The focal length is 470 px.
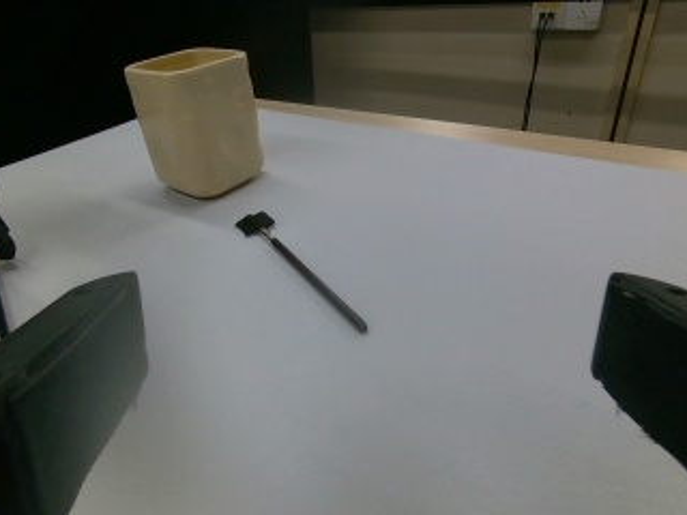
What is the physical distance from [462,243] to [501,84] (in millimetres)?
1296

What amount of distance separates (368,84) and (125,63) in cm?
92.2

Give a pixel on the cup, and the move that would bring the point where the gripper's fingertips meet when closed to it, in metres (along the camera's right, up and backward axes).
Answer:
(194, 119), offset (-0.122, 0.116, -0.251)

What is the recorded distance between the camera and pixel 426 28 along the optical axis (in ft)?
4.80

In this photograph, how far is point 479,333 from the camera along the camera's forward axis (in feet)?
0.80

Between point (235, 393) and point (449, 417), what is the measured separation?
10.1 cm

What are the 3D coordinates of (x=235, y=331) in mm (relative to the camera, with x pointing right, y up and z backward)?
(-61, -42, -262)

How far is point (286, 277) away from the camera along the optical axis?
11.83 inches

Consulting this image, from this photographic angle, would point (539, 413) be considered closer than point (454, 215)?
Yes

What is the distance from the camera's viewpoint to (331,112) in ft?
2.15

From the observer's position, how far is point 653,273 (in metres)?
0.27

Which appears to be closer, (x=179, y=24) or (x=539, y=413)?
(x=539, y=413)

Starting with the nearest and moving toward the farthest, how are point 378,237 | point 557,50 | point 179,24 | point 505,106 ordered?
point 378,237, point 179,24, point 557,50, point 505,106

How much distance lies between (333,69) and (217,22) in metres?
0.66

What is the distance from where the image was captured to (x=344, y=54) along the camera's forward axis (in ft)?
5.41

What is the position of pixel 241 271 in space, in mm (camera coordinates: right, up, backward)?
(-69, -9, -311)

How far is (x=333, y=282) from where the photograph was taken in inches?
11.55

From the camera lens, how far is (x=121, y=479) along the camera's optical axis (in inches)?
7.52
